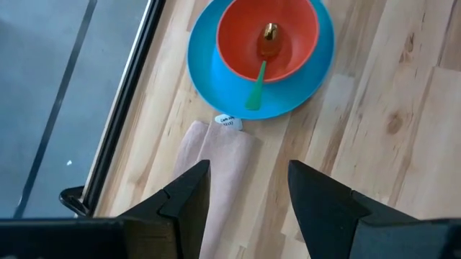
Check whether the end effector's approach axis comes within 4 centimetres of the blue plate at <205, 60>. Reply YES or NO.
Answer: NO.
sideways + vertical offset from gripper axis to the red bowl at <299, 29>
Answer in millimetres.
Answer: Right: 98 millimetres and up: 82 millimetres.
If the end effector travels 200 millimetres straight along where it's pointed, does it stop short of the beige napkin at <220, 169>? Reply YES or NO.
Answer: YES.
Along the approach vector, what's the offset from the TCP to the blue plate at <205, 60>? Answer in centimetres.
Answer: Around 36.1 centimetres.
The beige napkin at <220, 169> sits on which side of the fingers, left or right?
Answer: Left.
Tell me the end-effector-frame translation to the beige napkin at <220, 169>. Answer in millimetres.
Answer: Left: 33 millimetres, down: 148 millimetres and forward: 268 millimetres.
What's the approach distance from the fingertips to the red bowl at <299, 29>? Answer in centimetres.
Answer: Around 31.8 centimetres.
